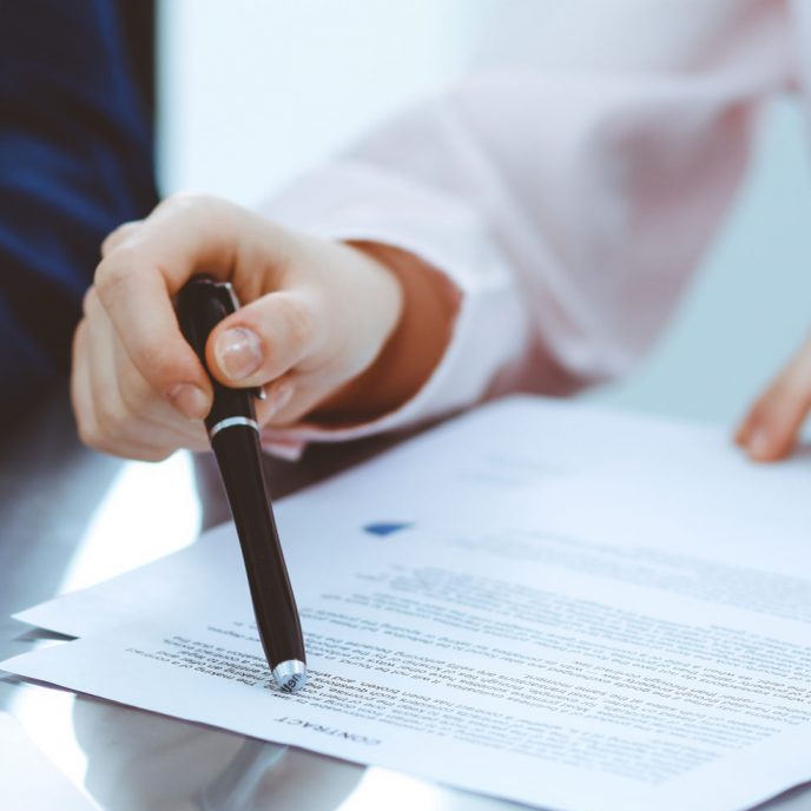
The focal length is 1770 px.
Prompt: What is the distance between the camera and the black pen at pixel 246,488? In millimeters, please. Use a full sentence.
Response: The distance from the camera to the black pen at pixel 246,488 is 526 millimeters.

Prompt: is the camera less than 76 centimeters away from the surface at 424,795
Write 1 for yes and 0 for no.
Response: 1

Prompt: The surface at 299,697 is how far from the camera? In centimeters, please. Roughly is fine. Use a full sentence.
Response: In camera coordinates, the surface at 299,697 has a depth of 49 centimeters.

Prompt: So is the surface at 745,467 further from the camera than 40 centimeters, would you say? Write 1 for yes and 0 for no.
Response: 1

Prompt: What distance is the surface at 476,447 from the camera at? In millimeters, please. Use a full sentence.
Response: The surface at 476,447 is at a depth of 706 millimeters.

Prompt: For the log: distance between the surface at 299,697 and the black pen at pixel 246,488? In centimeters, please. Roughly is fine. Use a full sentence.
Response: The Euclidean distance from the surface at 299,697 to the black pen at pixel 246,488 measures 7 centimeters.

